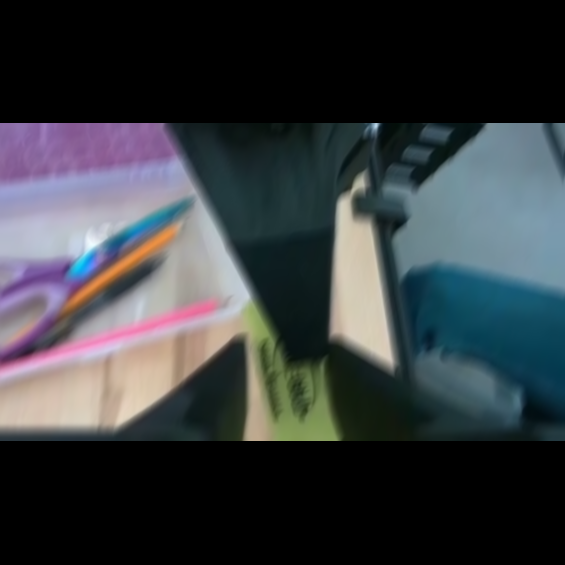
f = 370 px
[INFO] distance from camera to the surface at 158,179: 28.2 centimetres
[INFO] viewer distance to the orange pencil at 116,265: 25.4 centimetres
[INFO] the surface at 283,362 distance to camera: 10.2 centimetres
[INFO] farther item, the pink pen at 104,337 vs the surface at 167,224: the surface at 167,224
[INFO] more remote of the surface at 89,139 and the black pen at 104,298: the surface at 89,139
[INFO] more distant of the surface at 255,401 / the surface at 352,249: the surface at 352,249
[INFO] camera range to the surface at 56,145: 27.9 centimetres
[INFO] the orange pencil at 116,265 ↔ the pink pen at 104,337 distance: 5.2 centimetres
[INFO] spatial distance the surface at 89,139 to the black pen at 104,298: 13.8 centimetres
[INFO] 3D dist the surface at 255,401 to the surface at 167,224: 15.0 centimetres
